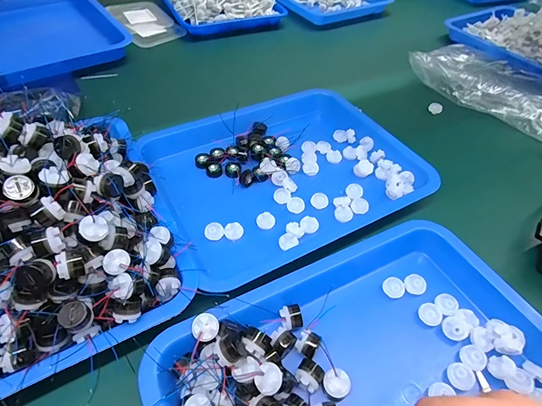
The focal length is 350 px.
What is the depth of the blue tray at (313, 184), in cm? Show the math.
Opposite edges: (198, 279), (439, 173)
True size ≈ 34.3 cm
Apparent size = √((439 − 198)² + (279 − 173)²) = 263 px
Depth = focal length × true size / apparent size = 350 × 34.3 / 263 = 45.6 cm
